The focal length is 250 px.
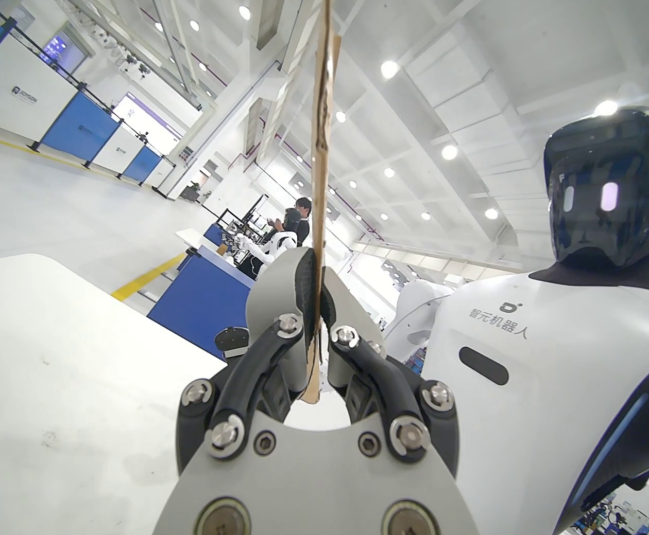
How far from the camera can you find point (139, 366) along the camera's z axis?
474 mm

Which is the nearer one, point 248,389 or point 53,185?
point 248,389

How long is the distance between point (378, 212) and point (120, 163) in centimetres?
612.4

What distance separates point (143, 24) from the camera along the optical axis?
5039 millimetres

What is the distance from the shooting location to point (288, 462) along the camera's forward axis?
0.193 ft

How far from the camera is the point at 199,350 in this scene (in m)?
0.67

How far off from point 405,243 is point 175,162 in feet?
20.98

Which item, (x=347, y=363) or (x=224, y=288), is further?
(x=224, y=288)

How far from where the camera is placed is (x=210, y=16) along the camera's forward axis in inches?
165.47

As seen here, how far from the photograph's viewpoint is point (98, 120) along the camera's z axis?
358.2cm

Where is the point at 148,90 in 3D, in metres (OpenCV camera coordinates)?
(-4.296, -4.327, 5.611)

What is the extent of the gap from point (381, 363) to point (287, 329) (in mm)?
34

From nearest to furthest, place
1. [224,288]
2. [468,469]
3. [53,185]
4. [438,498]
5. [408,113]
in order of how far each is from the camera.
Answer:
1. [438,498]
2. [468,469]
3. [224,288]
4. [53,185]
5. [408,113]

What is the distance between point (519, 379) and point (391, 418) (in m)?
0.28

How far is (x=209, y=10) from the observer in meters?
4.07

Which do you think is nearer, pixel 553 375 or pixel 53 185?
pixel 553 375

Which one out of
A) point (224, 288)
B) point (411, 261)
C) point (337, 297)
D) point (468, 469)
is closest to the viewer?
point (337, 297)

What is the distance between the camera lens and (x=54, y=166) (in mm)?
2979

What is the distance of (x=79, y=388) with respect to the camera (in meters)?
0.34

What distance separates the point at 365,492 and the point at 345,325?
1.87 inches

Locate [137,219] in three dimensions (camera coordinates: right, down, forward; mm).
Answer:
(-2907, -746, 3659)

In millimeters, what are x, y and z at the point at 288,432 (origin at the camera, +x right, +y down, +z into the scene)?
(-10, 44, 64)

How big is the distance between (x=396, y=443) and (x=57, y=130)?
17.145 feet
